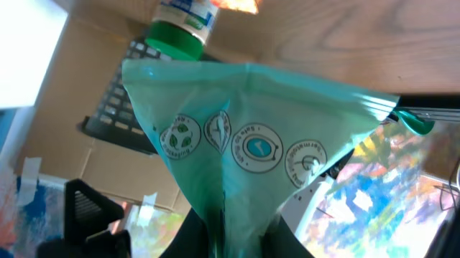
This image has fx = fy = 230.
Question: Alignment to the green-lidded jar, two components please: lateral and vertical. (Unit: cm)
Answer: 5.1 to the left and 7.2 up

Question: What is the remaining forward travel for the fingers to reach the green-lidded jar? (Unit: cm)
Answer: 20.8

